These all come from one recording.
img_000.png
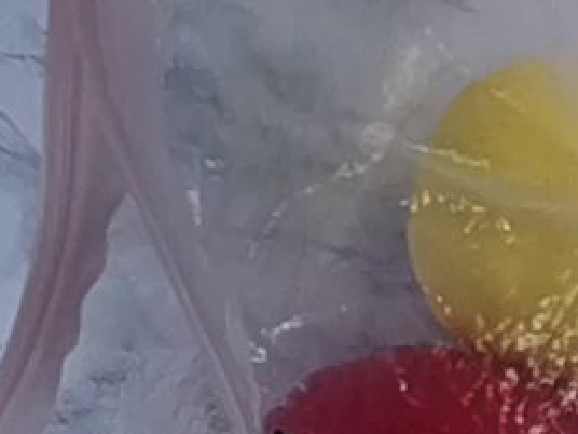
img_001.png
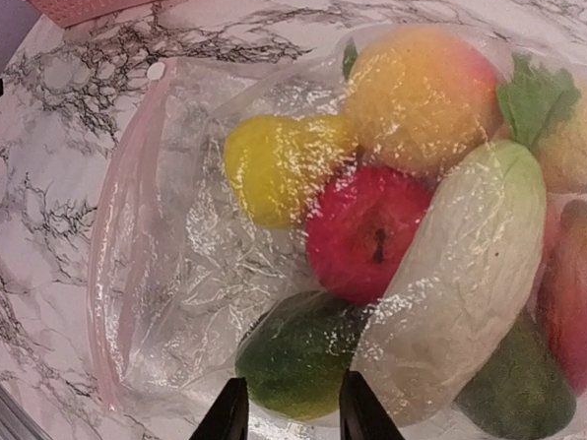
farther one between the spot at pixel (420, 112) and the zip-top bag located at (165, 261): The zip-top bag located at (165, 261).
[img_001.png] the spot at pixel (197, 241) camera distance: 24.2 cm.
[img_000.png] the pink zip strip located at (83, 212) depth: 24.9 cm.
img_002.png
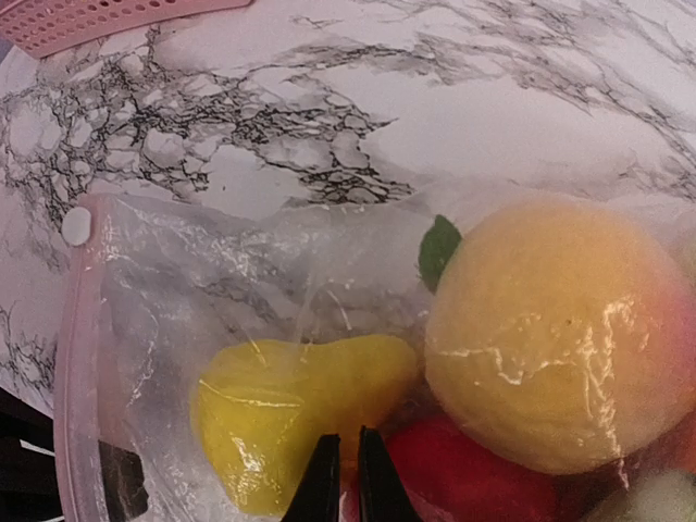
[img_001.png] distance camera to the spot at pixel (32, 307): 25.2 cm.
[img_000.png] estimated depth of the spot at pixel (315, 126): 25.1 cm.
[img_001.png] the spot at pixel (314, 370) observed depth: 14.1 cm.
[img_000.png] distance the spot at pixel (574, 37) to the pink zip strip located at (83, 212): 19.0 cm.
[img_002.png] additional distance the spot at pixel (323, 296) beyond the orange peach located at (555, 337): 7.6 cm.
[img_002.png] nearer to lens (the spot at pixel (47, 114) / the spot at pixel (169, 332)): The spot at pixel (169, 332).
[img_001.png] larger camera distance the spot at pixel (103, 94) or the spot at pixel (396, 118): The spot at pixel (103, 94).
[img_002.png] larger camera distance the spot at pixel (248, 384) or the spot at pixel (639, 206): The spot at pixel (639, 206).
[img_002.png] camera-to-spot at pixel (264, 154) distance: 19.6 cm.
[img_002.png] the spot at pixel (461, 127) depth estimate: 18.4 cm.
